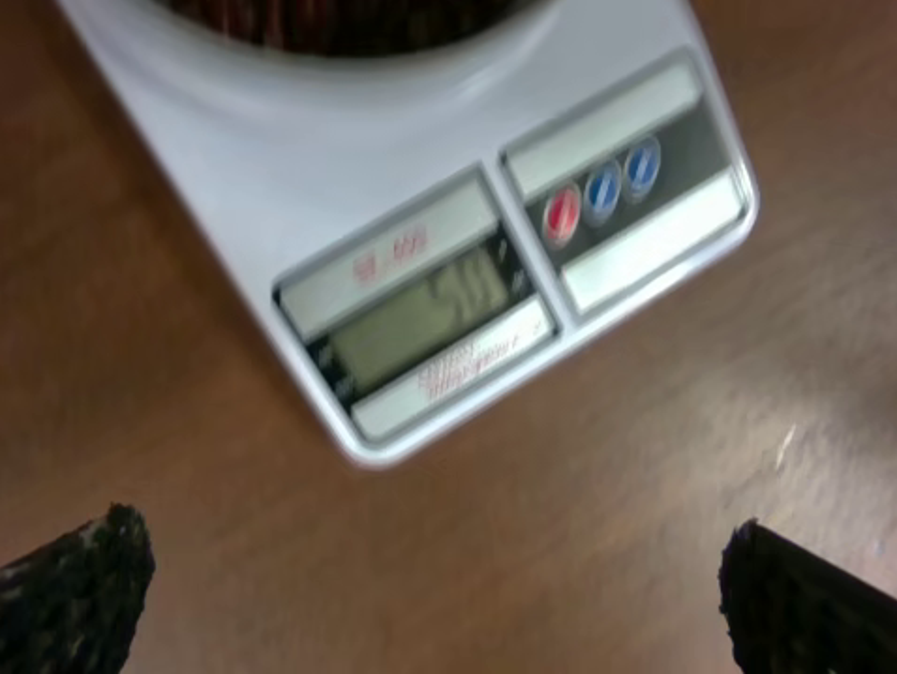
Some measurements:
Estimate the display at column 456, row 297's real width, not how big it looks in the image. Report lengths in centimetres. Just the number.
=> 1.9
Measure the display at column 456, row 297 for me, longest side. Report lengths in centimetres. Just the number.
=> 5.1
